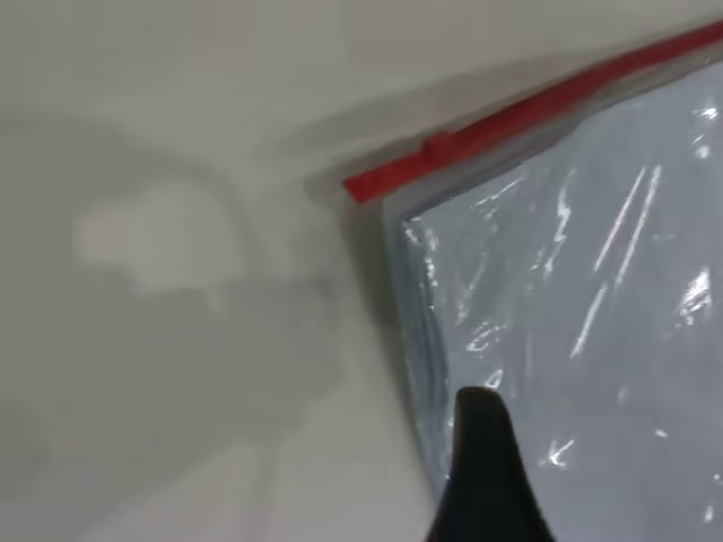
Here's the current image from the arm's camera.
Which has more distance from the camera: the point at x=118, y=51 or the bag @ x=586, y=339?
(1) the bag @ x=586, y=339
(2) the point at x=118, y=51
-> 1
How far does the camera sit from the point at x=628, y=81?
(1) 65.6 cm
(2) 6.6 cm
(3) 14.2 cm
(4) 30.5 cm
-> 4
How much distance separates the camera from the point at x=465, y=156?
(1) 88.1 cm
(2) 47.8 cm
(3) 25.9 cm
(4) 162.4 cm
-> 3
Please determine whether the point at x=339, y=489 is closer to the camera than the point at x=133, y=120.
(1) Yes
(2) No
-> 2
Work out how far the point at x=285, y=307 is from the camera's viewpoint.
(1) 8.8 cm
(2) 5.2 cm
(3) 24.9 cm
(4) 14.8 cm
-> 3
Let me know the depth of the point at x=412, y=295.
(1) 41.4 cm
(2) 15.5 cm
(3) 25.3 cm
-> 3
What's the spatial distance between the bag @ x=586, y=339 and the point at x=133, y=120?
(1) 39.8 cm
(2) 19.6 cm
-> 2
